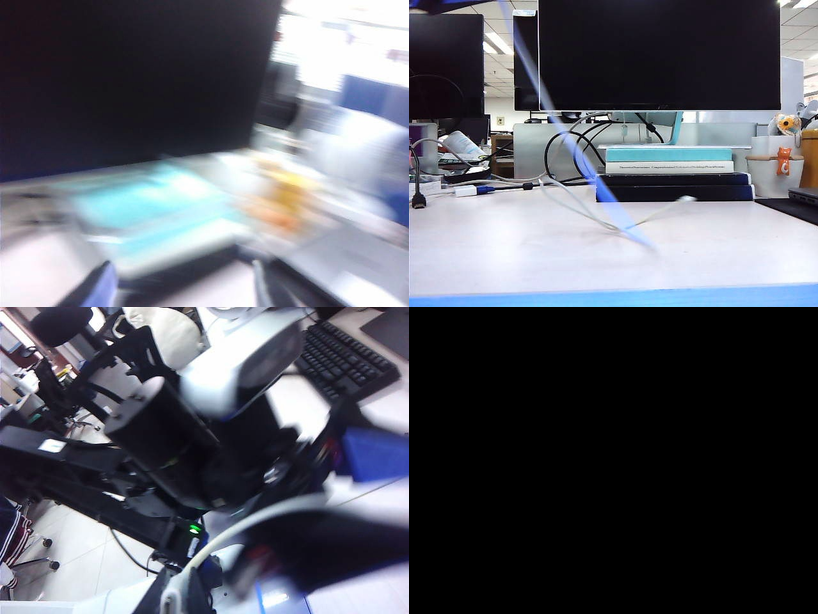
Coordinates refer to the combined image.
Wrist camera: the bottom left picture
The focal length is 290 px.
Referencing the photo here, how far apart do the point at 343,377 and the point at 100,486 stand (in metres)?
0.56

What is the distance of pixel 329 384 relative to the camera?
0.65 metres

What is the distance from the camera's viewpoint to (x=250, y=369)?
0.14 metres

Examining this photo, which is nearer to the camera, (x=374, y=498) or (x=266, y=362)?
(x=266, y=362)

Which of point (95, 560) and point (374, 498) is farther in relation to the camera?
point (95, 560)

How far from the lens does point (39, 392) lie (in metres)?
3.78

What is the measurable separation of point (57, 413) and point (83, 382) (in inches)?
114.85

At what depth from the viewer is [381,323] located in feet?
2.36

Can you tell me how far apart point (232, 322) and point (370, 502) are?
1.02 metres

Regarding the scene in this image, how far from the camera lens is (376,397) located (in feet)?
1.92

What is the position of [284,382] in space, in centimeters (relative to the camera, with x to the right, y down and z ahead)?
(20.6, -21.0, 79.2)

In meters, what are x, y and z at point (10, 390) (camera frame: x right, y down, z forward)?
(-2.586, -0.904, 3.811)

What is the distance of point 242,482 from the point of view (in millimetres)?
194

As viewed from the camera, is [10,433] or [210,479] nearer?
[210,479]

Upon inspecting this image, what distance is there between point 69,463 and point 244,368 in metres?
0.26

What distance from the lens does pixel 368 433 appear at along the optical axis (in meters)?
0.17

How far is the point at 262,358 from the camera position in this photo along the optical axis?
0.464 ft
